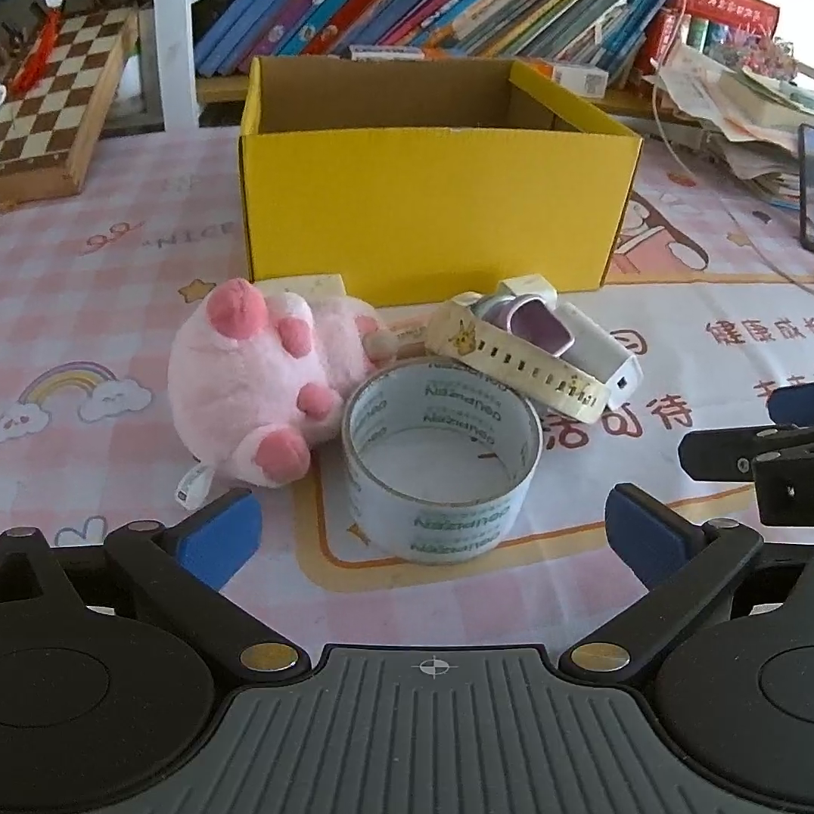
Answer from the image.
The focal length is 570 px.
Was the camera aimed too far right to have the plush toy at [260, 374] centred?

yes

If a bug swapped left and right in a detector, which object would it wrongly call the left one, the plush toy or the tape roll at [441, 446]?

the tape roll

